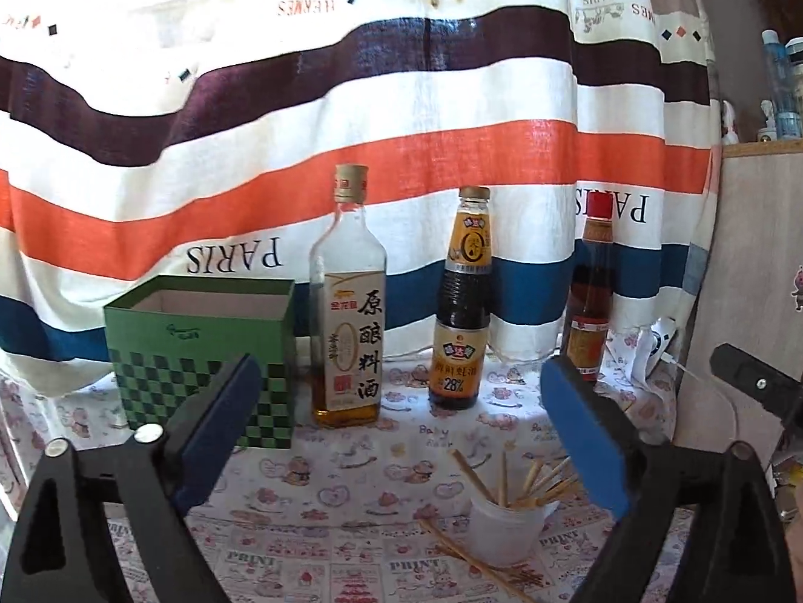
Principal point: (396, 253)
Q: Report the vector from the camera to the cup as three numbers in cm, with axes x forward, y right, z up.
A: [28.3, 10.6, -28.8]
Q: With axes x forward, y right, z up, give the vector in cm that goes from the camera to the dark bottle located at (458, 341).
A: [38.0, 6.4, -9.3]
